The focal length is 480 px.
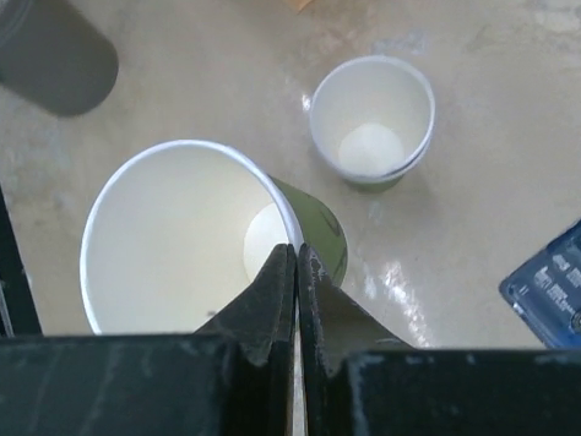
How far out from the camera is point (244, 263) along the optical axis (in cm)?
25.3

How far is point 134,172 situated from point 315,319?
4.52 inches

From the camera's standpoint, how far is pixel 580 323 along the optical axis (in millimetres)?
399

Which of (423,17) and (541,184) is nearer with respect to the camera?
(541,184)

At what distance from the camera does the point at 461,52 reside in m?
0.461

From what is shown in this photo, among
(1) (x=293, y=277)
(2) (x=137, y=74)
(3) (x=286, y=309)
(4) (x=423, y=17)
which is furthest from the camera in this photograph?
(2) (x=137, y=74)

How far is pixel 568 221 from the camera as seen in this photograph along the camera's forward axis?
1.384 ft

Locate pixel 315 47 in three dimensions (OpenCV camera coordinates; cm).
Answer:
(2.6, -17.5, 48.6)

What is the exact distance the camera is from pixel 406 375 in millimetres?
32

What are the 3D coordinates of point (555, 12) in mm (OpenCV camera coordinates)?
(260, -201, 453)

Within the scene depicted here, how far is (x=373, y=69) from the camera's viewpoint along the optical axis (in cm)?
34.6

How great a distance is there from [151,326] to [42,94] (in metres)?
0.366

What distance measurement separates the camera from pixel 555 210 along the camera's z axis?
425 millimetres

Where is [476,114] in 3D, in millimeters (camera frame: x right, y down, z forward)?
(177, -99, 450)

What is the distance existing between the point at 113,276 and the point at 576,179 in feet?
1.344

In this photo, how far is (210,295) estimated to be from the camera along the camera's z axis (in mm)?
228

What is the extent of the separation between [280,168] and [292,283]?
367 millimetres

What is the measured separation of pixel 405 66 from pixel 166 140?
10.41 inches

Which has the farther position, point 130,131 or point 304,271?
point 130,131

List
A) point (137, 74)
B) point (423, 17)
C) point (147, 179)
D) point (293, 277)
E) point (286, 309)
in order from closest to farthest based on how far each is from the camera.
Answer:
point (286, 309) → point (293, 277) → point (147, 179) → point (423, 17) → point (137, 74)

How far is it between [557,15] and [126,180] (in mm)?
460

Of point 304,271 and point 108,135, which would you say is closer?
point 304,271

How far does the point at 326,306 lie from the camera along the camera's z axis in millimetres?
93
